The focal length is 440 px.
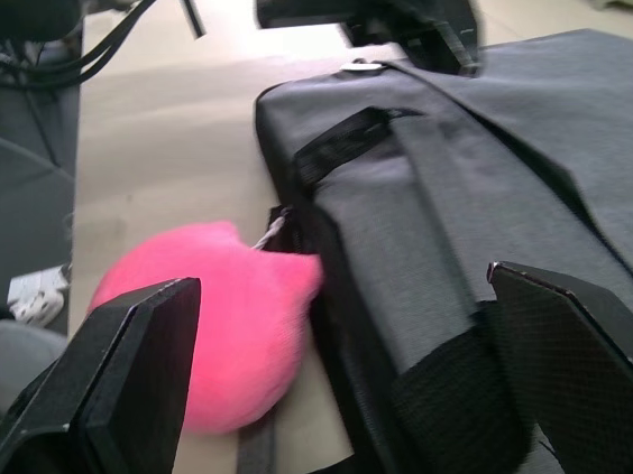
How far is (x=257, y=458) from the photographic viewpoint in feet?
0.53

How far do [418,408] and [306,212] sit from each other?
0.11 m

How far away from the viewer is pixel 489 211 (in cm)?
19.3

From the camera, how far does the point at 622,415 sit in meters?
0.06

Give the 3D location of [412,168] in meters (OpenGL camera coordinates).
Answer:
(0.046, 0.033, -0.214)

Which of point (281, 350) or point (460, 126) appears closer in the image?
point (281, 350)

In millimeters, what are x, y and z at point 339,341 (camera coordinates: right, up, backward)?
(9, -42, -175)

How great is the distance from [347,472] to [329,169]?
136mm

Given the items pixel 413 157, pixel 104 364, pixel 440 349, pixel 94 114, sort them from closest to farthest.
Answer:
pixel 104 364 → pixel 440 349 → pixel 413 157 → pixel 94 114

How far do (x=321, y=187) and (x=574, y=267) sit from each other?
0.11 metres

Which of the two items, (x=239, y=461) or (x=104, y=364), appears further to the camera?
(x=239, y=461)

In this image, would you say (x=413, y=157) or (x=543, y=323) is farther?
(x=413, y=157)

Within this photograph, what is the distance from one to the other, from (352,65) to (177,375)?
0.956 feet

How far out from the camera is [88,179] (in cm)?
31.2

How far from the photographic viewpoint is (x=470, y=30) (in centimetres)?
18.4

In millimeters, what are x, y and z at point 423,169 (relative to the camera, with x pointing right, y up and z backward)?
(51, 32, -211)

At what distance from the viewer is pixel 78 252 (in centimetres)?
26.1

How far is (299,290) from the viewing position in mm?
172

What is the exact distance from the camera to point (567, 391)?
0.241 feet

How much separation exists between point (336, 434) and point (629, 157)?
0.20 meters

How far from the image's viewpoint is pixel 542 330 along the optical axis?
0.08 m

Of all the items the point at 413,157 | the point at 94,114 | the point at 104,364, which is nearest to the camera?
the point at 104,364

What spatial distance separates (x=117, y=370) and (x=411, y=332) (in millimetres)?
116
